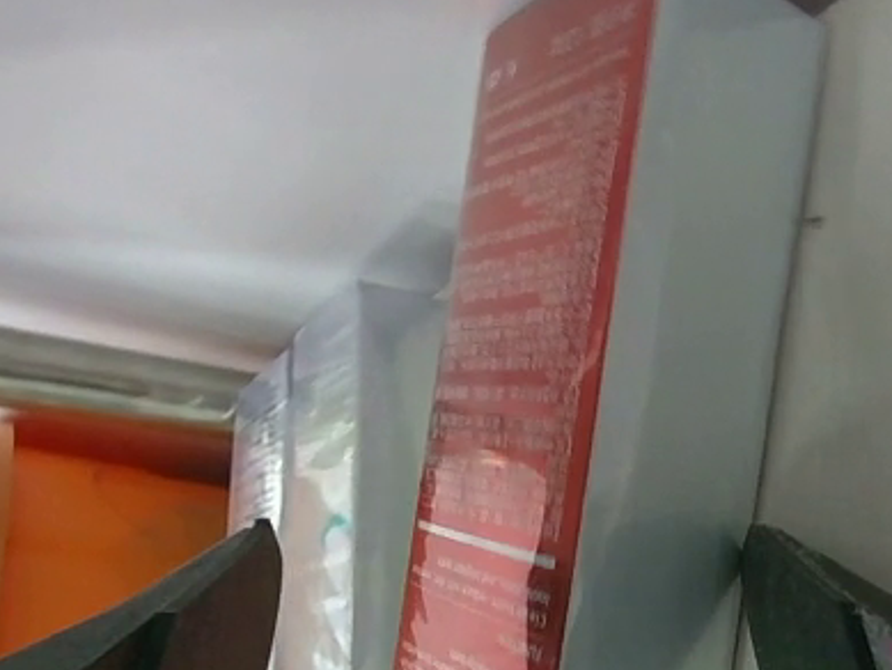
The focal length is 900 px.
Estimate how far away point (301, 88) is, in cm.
19.2
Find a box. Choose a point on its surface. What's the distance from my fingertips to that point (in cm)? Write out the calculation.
Where the fingertips would meet: at (511, 549), depth: about 14.9 cm
Box: at (647, 99), depth: about 13.5 cm
Forward = object depth - fingertip depth = 13.5 - 14.9 = -1.4 cm
Right of the fingertips: about 2.1 cm
Down from the fingertips: about -7.0 cm
Distance = sqrt(forward^2 + right^2 + down^2) = sqrt((-1.4)^2 + 2.1^2 + (-7.0)^2) = 7.4 cm
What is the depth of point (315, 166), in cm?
21.7
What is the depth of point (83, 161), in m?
0.212
